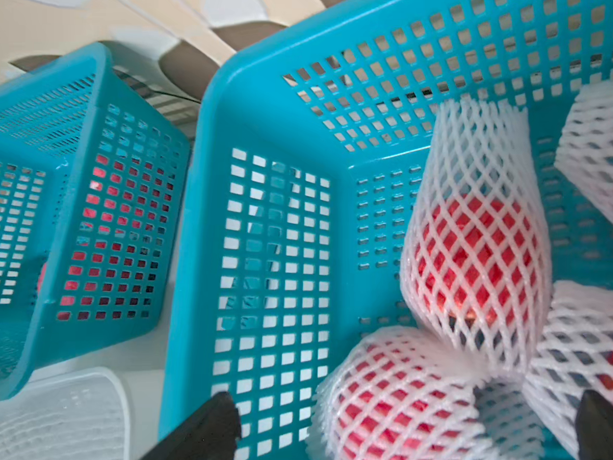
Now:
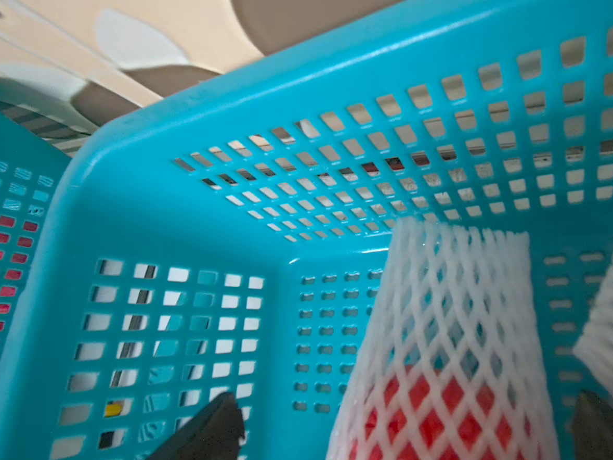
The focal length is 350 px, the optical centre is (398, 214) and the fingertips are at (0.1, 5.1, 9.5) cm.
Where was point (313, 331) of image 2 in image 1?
[369, 216]
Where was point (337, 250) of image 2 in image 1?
[383, 155]
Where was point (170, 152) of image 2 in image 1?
[283, 69]
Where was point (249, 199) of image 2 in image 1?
[328, 109]
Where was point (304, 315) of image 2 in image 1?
[361, 206]
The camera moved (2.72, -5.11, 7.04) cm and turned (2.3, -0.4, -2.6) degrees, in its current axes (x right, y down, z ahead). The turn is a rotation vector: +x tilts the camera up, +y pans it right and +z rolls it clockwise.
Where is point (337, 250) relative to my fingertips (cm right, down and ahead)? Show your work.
In image 1: (383, 155)
Lens distortion: small, but non-square pixels can throw off triangulation
Depth by eye: about 20.1 cm
Right of the camera: about -3.6 cm
Down from the camera: about 1.9 cm
From the fingertips = (right, down, depth) - fingertips = (-3.6, 1.9, 20.1) - (0.1, 5.1, 9.5) = (-3.7, -3.2, 10.6) cm
Would the fingertips close on that exact spot? no
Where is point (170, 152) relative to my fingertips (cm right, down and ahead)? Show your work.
In image 1: (283, 69)
Lens distortion: small
With the camera's turn undone = (283, 69) rotated by (-2.3, 0.4, 2.6) degrees = (294, 81)
Parallax in x = 294 - 170 = 124 px
Pixels from centre = 294 - 398 = -104 px
Depth = (focal length * move right - pixels from centre * move ahead) / parallax = (350 * 2.72 - (-104) * 7.04) / 124 = (952 - (-732.16)) / 124 = 1684.16 / 124 = 13.6 cm
Right of the camera: about -9.0 cm
Down from the camera: about -2.2 cm
From the fingertips = (right, down, depth) - fingertips = (-9.0, -2.2, 13.6) - (0.1, 5.1, 9.5) = (-9.1, -7.3, 4.1) cm
Would the fingertips close on that exact spot? no
